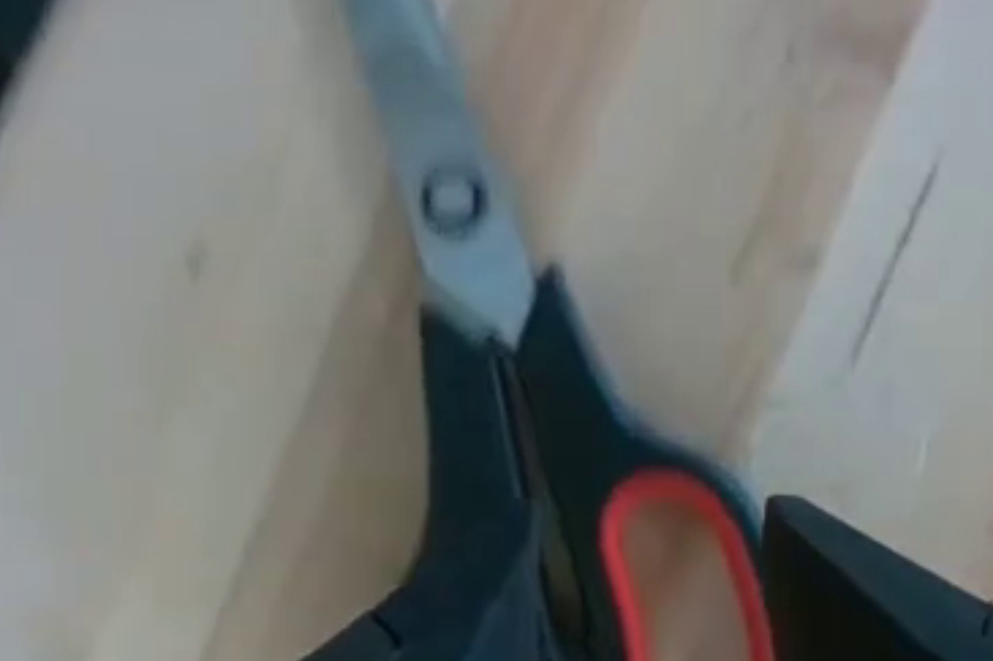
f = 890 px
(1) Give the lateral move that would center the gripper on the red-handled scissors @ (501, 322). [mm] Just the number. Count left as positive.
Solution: 24
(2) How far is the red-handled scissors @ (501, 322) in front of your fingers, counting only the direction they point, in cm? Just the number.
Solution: 4.1
